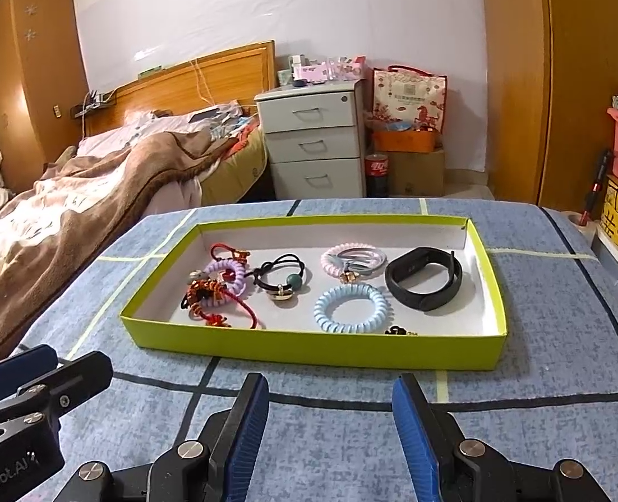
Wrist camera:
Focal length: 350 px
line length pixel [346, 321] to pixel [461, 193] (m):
1.6
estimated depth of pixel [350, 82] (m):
1.3
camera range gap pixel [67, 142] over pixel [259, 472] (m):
1.7
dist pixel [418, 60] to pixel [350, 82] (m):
0.5
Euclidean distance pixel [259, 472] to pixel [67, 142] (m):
2.5
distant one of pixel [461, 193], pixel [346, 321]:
pixel [461, 193]
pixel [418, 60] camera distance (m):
1.5
